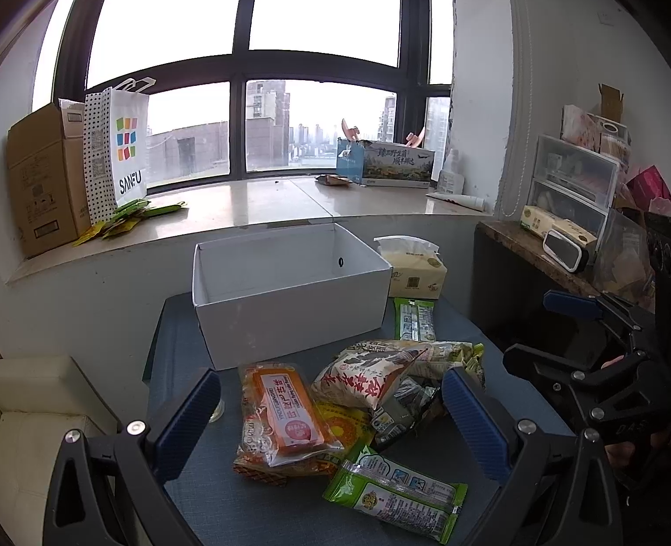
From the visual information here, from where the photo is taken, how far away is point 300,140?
3.272 feet

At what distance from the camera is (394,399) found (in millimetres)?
270

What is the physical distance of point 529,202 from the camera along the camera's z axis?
77.0 centimetres

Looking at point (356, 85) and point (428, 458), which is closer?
point (428, 458)

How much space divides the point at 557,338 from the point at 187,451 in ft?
4.736

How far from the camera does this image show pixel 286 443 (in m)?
0.219

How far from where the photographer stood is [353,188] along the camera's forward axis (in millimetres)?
838

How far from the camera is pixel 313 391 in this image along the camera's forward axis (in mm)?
308

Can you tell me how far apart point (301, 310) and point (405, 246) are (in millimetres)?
259

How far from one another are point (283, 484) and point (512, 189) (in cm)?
95.2

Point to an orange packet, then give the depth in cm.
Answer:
[286, 413], 25.6 cm

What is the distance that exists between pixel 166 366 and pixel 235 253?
0.244m

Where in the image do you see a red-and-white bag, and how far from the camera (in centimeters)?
[365,378], 23.8 centimeters

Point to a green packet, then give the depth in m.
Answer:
(400, 496), 0.193 m

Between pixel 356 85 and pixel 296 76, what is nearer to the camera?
pixel 296 76

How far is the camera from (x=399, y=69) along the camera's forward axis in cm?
90.9

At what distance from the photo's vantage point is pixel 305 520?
0.605ft

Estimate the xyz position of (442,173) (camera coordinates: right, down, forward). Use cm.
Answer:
(38.2, -36.2, 86.6)

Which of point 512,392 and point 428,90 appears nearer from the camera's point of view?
point 512,392

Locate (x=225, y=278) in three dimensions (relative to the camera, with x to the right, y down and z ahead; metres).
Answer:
(-0.217, 0.009, 0.499)
